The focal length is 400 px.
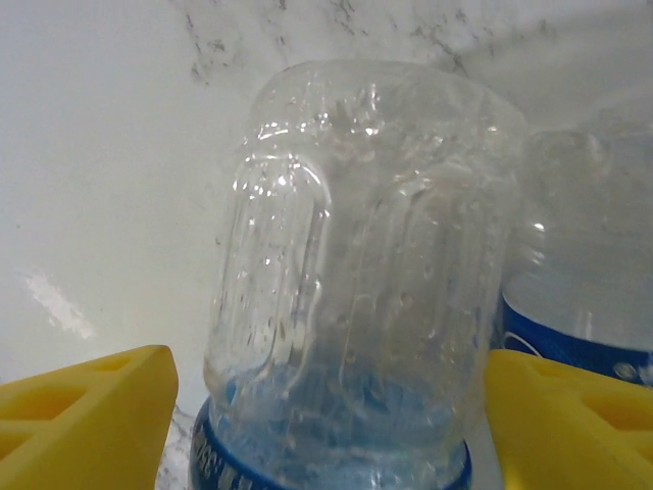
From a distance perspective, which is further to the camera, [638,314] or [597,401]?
[638,314]

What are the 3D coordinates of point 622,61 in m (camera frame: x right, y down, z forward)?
(0.105, -0.064, 0.140)

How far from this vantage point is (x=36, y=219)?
0.107 metres

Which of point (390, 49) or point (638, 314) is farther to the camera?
point (638, 314)

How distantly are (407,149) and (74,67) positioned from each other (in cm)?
9.3

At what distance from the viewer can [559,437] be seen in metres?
0.065

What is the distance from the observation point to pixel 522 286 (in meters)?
0.137

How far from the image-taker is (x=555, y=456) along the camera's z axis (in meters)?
0.066

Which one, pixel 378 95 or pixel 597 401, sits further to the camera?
pixel 378 95

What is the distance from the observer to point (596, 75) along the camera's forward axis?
138mm

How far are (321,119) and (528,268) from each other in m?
0.088

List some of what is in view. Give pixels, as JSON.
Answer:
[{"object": "blue label", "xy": [217, 464]}]

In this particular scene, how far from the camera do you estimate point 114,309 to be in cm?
11.4

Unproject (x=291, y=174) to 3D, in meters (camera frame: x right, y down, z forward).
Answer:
(-0.009, -0.019, 0.110)

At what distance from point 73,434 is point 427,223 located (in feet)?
0.297

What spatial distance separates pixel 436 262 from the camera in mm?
111

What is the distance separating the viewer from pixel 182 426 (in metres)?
0.122

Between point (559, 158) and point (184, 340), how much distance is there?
13.9 cm
